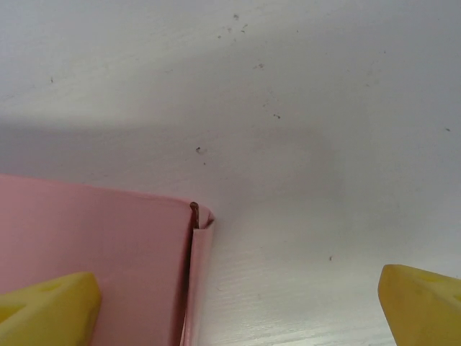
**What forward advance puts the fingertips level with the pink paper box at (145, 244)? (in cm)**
roughly 1.5 centimeters

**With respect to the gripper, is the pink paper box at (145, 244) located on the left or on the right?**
left

